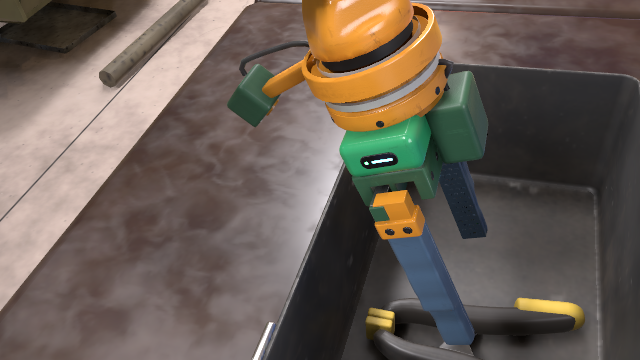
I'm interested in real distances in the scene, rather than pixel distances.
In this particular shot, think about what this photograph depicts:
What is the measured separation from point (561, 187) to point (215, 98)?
0.411 metres

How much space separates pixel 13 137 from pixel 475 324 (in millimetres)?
2334

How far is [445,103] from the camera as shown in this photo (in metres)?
0.294

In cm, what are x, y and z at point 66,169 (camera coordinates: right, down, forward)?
(-90.8, -3.8, 217.8)

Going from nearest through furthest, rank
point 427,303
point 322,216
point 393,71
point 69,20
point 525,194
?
point 393,71, point 427,303, point 322,216, point 525,194, point 69,20

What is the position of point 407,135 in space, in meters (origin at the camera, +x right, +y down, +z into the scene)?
(0.041, -0.021, 0.281)

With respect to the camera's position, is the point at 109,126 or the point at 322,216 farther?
the point at 109,126

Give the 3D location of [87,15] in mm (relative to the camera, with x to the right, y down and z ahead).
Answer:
(-1188, -841, 3108)

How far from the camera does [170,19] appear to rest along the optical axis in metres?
2.819

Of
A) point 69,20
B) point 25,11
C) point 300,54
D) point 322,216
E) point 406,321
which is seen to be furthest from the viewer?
point 69,20

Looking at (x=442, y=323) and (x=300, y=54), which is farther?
(x=300, y=54)

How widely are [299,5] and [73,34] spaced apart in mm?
2405

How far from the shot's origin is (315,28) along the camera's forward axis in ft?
0.919

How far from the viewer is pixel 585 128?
0.526 metres

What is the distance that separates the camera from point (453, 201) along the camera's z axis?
1.331 ft

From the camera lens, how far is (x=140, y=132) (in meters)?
2.301

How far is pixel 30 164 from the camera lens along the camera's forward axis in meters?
2.222

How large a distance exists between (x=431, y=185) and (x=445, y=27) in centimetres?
57.3

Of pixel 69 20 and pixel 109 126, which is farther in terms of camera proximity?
pixel 69 20

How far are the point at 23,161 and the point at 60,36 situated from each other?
974 millimetres

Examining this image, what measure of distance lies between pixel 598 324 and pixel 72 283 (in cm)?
44.2

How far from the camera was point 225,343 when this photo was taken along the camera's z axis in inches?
19.03

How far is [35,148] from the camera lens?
229.4 centimetres
